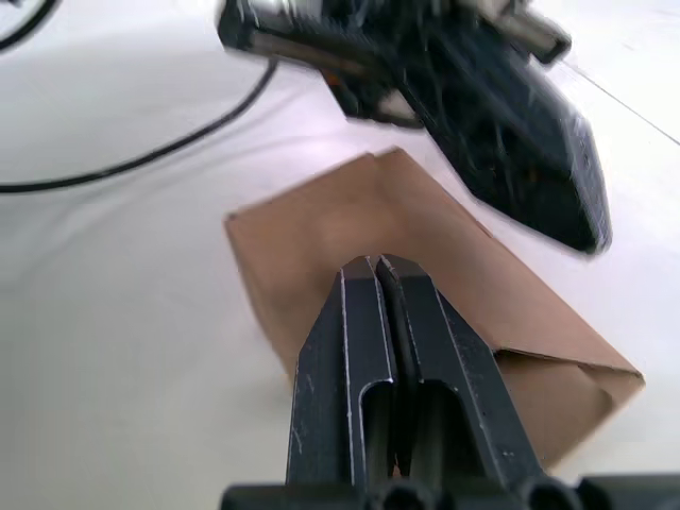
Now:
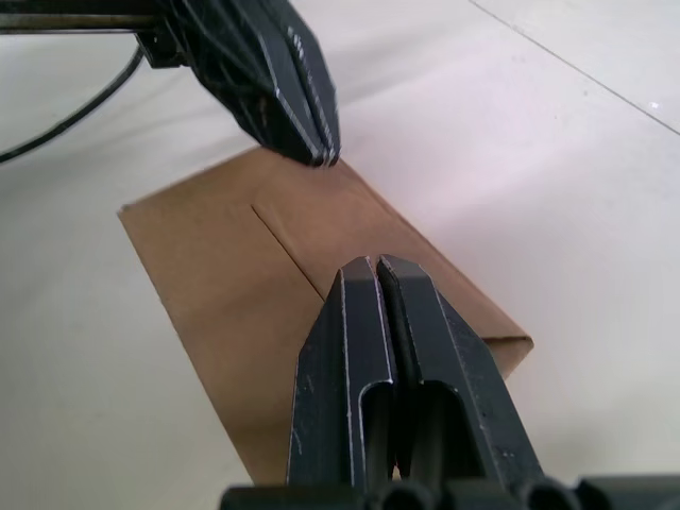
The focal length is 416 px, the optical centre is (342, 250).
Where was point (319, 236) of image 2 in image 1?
hidden
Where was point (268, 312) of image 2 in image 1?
hidden
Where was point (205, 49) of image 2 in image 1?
moved
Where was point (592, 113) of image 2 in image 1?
[649, 155]
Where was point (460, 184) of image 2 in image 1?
hidden
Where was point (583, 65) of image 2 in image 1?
[642, 105]
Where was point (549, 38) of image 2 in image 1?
[607, 76]
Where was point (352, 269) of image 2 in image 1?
on the gripper
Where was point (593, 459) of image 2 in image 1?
out of view
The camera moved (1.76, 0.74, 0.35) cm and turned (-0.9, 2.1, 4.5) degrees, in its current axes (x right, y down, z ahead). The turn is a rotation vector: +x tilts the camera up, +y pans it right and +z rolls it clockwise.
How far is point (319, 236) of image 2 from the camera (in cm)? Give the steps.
Same point in image 1: hidden, so can't triangulate
Depth ~ 12.2 cm
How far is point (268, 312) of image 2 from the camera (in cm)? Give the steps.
Same point in image 1: hidden, so can't triangulate
Depth ~ 11.0 cm
